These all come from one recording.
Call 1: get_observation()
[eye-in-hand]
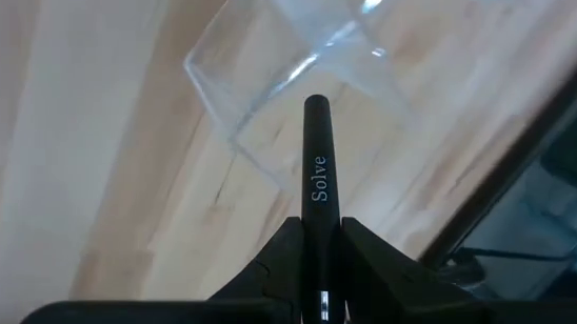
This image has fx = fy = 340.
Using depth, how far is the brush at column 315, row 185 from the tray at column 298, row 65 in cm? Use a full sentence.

A string stretched from the brush at column 315, row 185 to the tray at column 298, row 65 would measure 11 cm.

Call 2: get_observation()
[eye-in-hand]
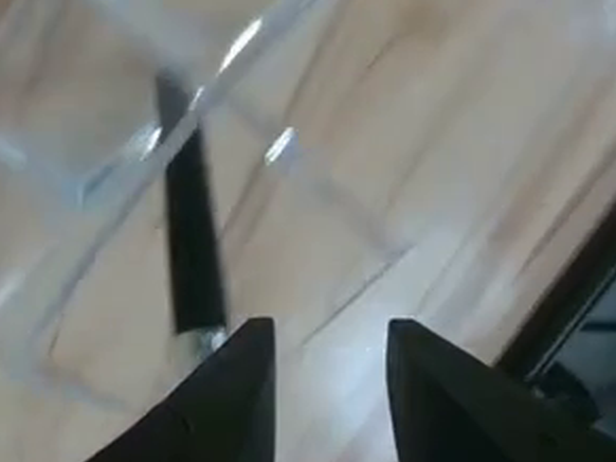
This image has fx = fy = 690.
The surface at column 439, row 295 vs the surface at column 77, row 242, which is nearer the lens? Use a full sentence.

Looking at the surface at column 439, row 295 and the surface at column 77, row 242, the camera sits closer to the surface at column 77, row 242.

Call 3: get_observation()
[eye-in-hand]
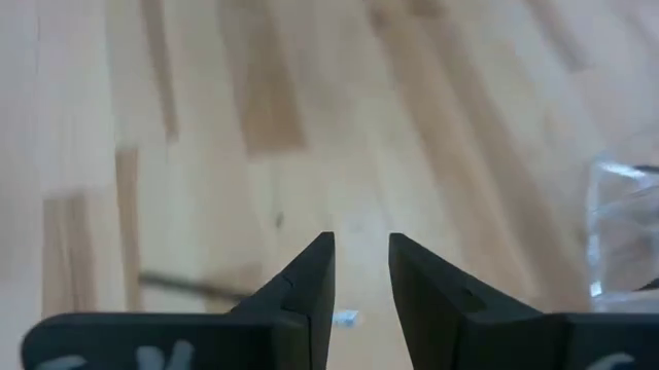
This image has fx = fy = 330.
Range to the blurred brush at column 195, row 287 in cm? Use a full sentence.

Along the camera's viewing axis, the blurred brush at column 195, row 287 is 20 cm out.

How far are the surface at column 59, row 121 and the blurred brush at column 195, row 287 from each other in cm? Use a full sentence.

As the crow flies, the surface at column 59, row 121 to the blurred brush at column 195, row 287 is 16 cm.

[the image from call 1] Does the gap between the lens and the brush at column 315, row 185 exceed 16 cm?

no

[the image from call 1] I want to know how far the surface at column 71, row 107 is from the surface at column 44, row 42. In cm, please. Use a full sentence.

The distance separating the surface at column 71, row 107 and the surface at column 44, row 42 is roughly 3 cm.

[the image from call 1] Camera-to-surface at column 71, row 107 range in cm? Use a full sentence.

In camera coordinates, the surface at column 71, row 107 has a depth of 15 cm.

